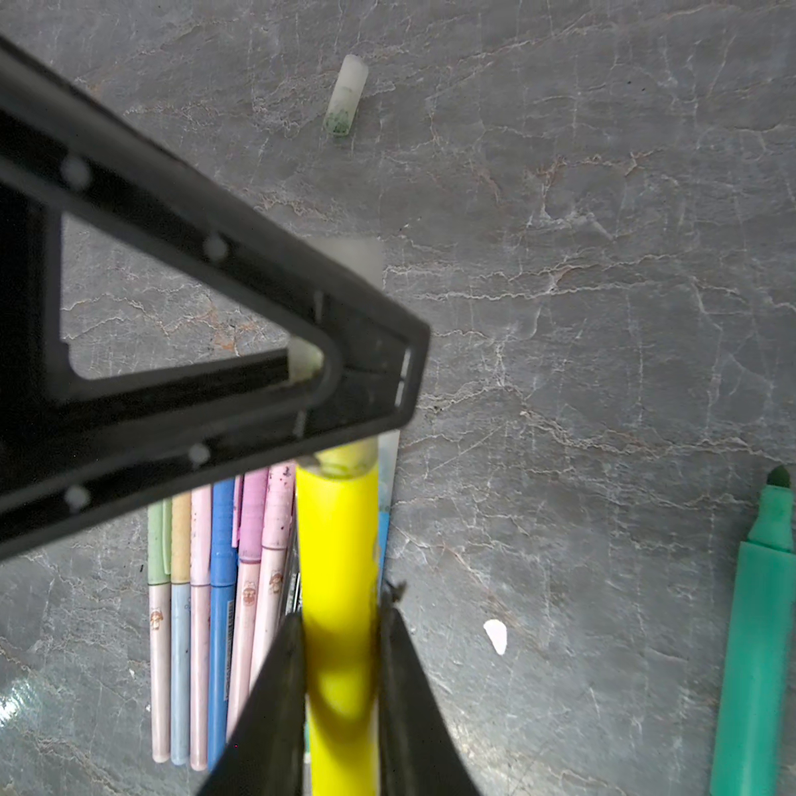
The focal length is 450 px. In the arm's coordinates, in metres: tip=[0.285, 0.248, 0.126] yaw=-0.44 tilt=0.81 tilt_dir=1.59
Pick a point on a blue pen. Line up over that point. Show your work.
Blue pen: at (224, 559)
Spot straight below the gripper: (334, 639)
Offset right in the picture ≈ -0.110 m
Offset up in the picture ≈ -0.001 m
Picture right, in the arm's axes = (cos(yaw), sin(yaw)) = (cos(-0.44), sin(-0.44)) = (0.905, -0.426)
Picture up, in the arm's axes = (-sin(yaw), cos(yaw)) = (0.426, 0.905)
Move = offset right * picture right + offset up * picture up = -0.110 * (0.905, -0.426) + (-0.001) * (0.426, 0.905) = (-0.100, 0.046) m
Target = tip + move = (0.285, 0.248) + (-0.100, 0.046) = (0.185, 0.294) m
Length of the move = sqrt((-0.100)^2 + 0.046^2) = 0.110 m
Already lined up (within 0.02 m)? 0.110 >= 0.02, so no
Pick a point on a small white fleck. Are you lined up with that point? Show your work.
Small white fleck: at (493, 625)
Spot straight below the gripper: (334, 639)
Offset right in the picture ≈ 0.017 m
Offset up in the picture ≈ -0.021 m (as if seen from straight overhead; perspective puts the point's pixel above the landing spot)
Picture right, in the arm's axes = (cos(yaw), sin(yaw)) = (cos(-0.44), sin(-0.44)) = (0.905, -0.426)
Picture up, in the arm's axes = (-sin(yaw), cos(yaw)) = (0.426, 0.905)
Move = offset right * picture right + offset up * picture up = 0.017 * (0.905, -0.426) + (-0.021) * (0.426, 0.905) = (0.006, -0.026) m
Target = tip + move = (0.285, 0.248) + (0.006, -0.026) = (0.291, 0.222) m
Length of the move = sqrt(0.006^2 + (-0.026)^2) = 0.027 m
Lined up (within 0.02 m)? 0.027 >= 0.02, so no
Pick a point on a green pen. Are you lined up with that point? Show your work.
Green pen: at (755, 675)
Spot straight below the gripper: (334, 639)
Offset right in the picture ≈ 0.097 m
Offset up in the picture ≈ -0.025 m
Picture right, in the arm's axes = (cos(yaw), sin(yaw)) = (cos(-0.44), sin(-0.44)) = (0.905, -0.426)
Picture up, in the arm's axes = (-sin(yaw), cos(yaw)) = (0.426, 0.905)
Move = offset right * picture right + offset up * picture up = 0.097 * (0.905, -0.426) + (-0.025) * (0.426, 0.905) = (0.077, -0.064) m
Target = tip + move = (0.285, 0.248) + (0.077, -0.064) = (0.362, 0.184) m
Length of the move = sqrt(0.077^2 + (-0.064)^2) = 0.100 m
Lined up (within 0.02 m)? 0.100 >= 0.02, so no
